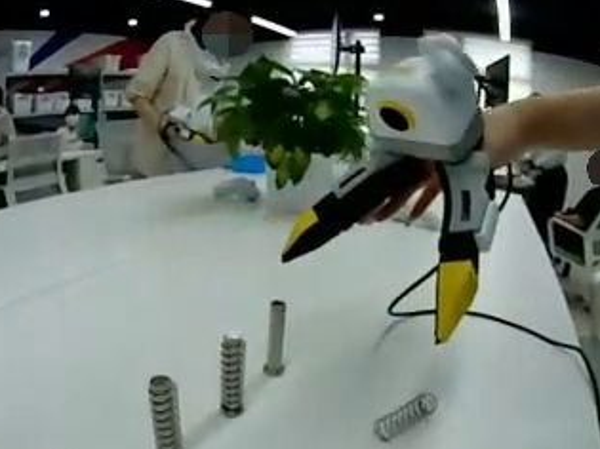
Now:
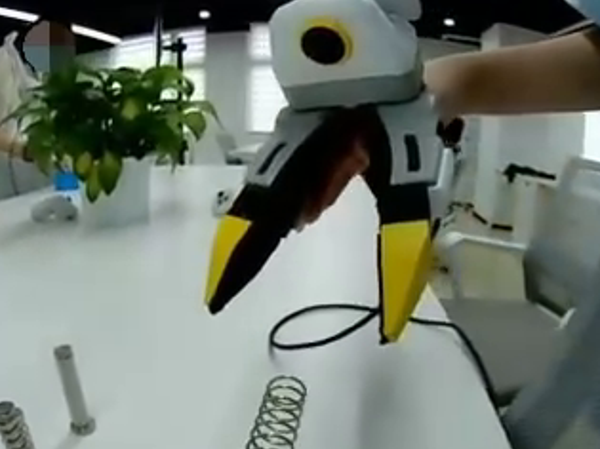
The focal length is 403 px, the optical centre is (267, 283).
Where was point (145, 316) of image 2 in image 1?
[328, 295]
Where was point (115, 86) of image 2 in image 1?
[307, 85]
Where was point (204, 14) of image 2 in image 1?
[379, 17]
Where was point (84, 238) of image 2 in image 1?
[266, 219]
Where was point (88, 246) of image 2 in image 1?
[269, 227]
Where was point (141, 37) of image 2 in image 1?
[318, 32]
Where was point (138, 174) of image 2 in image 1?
[323, 169]
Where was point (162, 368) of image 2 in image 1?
[343, 338]
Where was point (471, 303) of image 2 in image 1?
out of view
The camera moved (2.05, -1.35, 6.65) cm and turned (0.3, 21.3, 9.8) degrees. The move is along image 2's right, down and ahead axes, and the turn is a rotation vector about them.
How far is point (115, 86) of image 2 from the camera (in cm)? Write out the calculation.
In image 1: (307, 85)
Lens distortion: too large to triangulate
Depth ~ 61.6 cm
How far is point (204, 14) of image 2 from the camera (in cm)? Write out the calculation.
In image 1: (379, 17)
Lens distortion: too large to triangulate
Depth ~ 457.2 cm
